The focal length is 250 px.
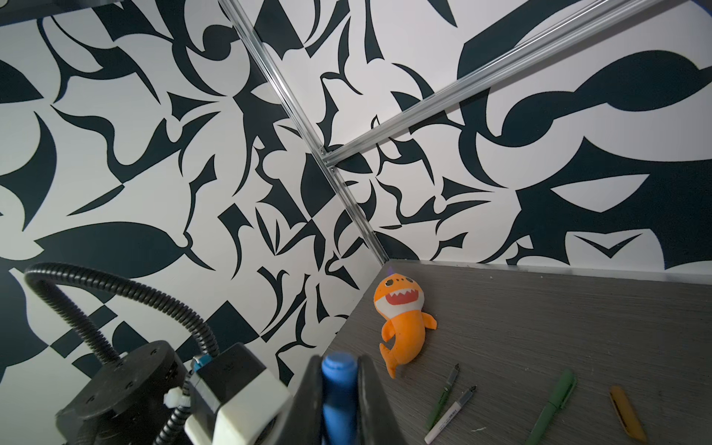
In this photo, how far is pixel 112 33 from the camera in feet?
1.789

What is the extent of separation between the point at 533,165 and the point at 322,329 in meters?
0.688

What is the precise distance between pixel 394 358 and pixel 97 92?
817 mm

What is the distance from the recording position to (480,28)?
39.9 centimetres

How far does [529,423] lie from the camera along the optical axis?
1.206ft

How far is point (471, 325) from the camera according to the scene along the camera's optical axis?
0.536 meters

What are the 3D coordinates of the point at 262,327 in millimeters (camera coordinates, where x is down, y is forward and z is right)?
(268, 699, -218)

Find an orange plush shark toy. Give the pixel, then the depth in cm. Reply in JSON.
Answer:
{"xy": [402, 323], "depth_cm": 56.3}

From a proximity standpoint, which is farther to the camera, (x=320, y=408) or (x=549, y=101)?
(x=549, y=101)

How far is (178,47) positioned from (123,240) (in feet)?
1.498

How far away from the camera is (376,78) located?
56.0 cm

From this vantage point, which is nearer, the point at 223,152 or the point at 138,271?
the point at 138,271

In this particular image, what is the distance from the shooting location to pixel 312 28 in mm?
587

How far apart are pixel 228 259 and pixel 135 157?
295 mm

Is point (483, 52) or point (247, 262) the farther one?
point (247, 262)

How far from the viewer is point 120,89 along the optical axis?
54.8 cm

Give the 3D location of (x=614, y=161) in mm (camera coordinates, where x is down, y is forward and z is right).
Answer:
(-94, 396, 436)

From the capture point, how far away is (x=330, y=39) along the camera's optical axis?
0.573m
